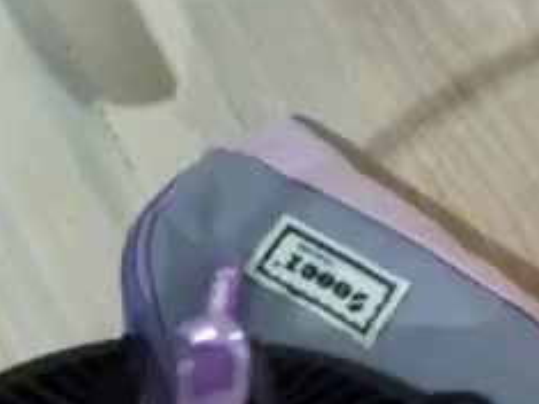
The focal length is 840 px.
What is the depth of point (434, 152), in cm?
25.1
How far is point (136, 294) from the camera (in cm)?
22.8
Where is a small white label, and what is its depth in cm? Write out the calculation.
Position in the image: (306, 267)
Edges: (263, 241), (390, 315)
Size in the image = √((390 - 263)² + (315 - 241)²) = 147 px
Actual size ≈ 3.9 cm
Depth = focal length · actual size / size in the image = 840 · 3.9 / 147 = 22.3 cm
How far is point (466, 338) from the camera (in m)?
0.211
